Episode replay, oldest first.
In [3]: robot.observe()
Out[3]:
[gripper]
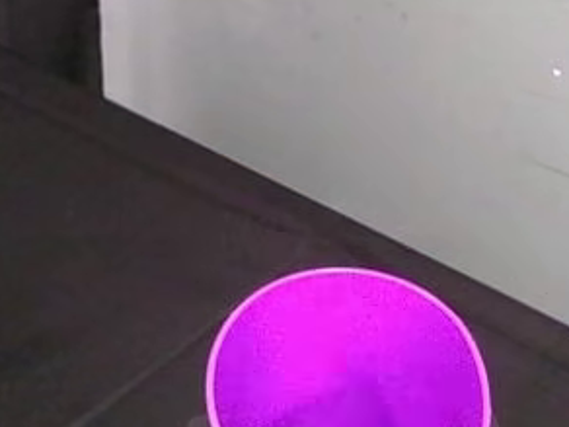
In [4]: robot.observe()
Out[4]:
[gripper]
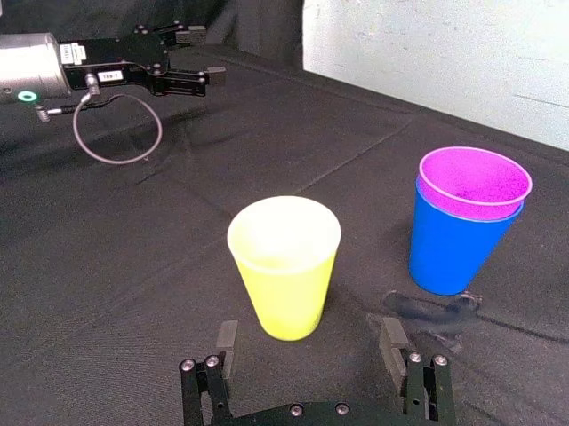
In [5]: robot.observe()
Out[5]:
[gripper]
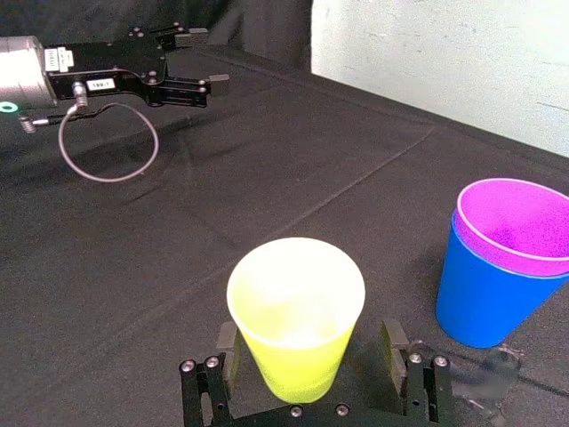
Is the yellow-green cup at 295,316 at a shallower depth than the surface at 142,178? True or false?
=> True.
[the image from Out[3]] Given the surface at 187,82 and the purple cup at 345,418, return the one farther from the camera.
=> surface at 187,82
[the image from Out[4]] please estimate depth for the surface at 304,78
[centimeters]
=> 61.4
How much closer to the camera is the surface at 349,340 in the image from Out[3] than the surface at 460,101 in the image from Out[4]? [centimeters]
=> 54.2
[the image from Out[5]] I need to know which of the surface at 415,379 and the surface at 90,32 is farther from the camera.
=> surface at 90,32
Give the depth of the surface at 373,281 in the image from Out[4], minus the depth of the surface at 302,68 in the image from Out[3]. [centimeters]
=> -56.9
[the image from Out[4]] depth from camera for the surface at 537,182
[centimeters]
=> 35.8
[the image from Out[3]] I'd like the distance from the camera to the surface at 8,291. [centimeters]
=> 43.7
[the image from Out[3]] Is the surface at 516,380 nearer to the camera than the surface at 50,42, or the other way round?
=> surface at 516,380
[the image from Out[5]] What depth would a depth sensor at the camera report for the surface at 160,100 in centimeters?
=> 31.9
